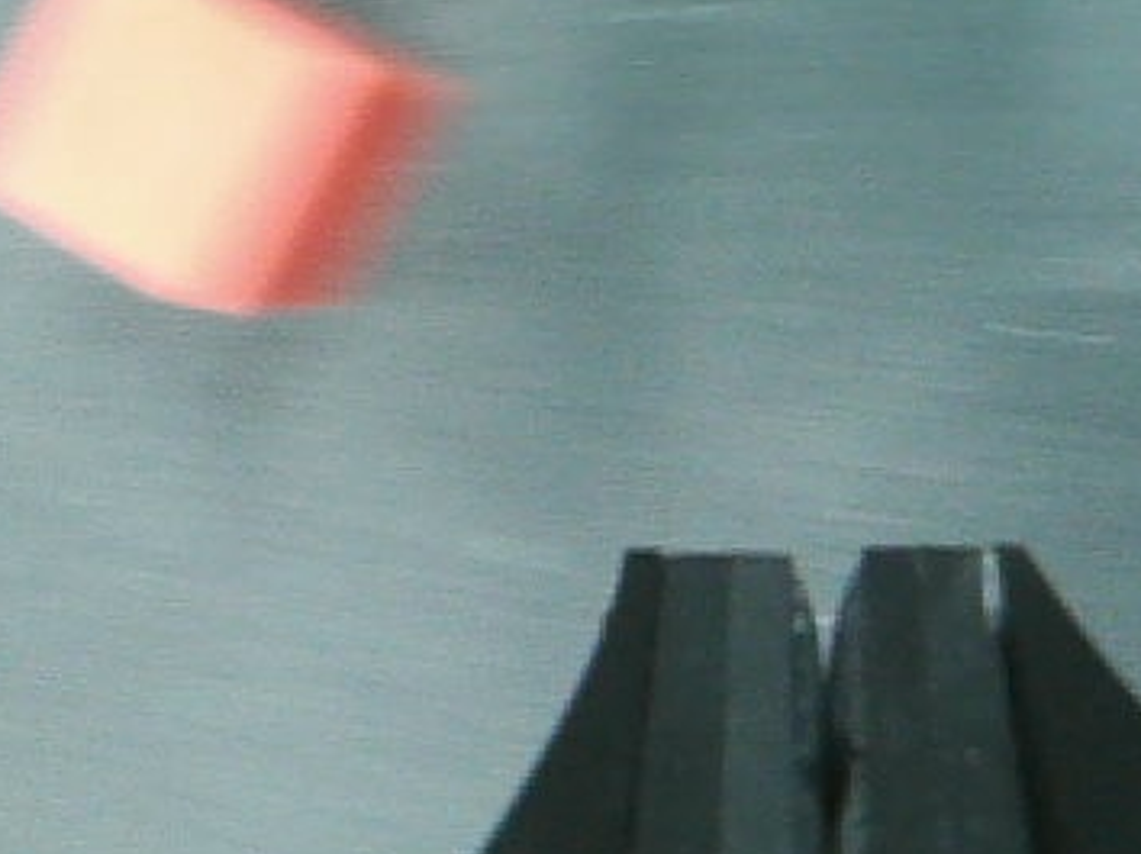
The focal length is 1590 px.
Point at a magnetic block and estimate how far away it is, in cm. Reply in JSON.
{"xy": [201, 130], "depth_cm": 19.1}
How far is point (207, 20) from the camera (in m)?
0.19
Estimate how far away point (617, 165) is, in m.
0.22
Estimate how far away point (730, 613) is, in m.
0.10
